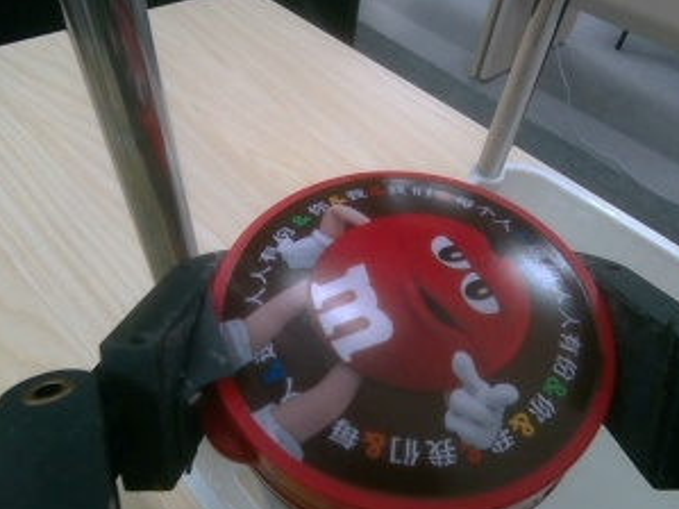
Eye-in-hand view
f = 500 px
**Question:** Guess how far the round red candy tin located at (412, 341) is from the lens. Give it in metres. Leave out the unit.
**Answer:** 0.075

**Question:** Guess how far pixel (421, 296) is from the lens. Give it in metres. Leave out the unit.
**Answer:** 0.079

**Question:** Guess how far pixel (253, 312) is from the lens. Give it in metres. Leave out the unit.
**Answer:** 0.079

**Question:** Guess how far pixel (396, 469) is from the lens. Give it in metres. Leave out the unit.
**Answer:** 0.065

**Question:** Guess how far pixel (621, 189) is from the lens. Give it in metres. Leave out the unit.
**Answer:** 1.353

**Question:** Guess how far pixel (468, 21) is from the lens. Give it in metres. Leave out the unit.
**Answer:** 1.957

